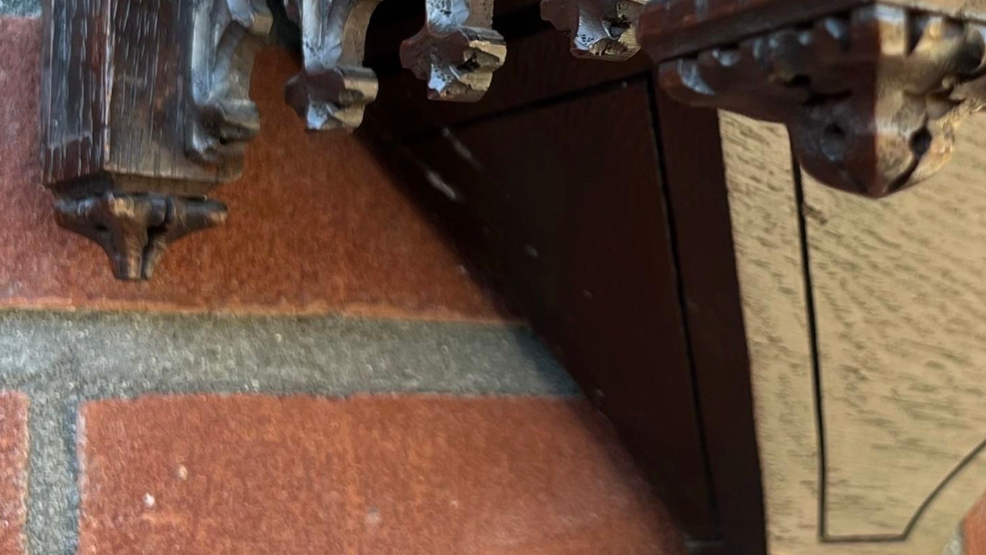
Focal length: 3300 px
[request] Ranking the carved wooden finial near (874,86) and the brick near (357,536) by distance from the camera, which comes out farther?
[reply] brick
